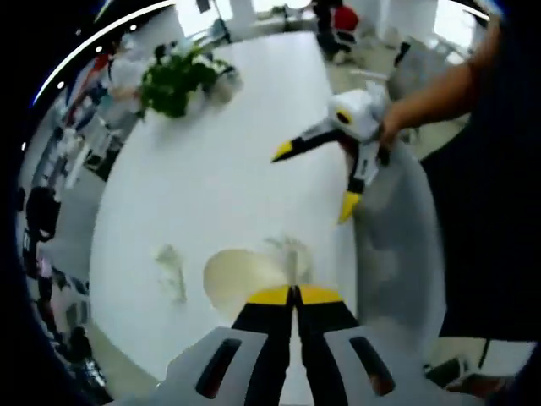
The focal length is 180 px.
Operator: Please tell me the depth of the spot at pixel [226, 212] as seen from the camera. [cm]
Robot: 43.2cm
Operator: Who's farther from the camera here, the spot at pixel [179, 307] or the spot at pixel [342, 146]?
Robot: the spot at pixel [179, 307]
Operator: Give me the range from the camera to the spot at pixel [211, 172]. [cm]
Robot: 48.7cm
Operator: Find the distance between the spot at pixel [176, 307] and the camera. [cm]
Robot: 35.5cm
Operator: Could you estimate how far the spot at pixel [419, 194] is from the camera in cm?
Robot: 25.5cm
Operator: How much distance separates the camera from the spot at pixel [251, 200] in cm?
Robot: 43.4cm
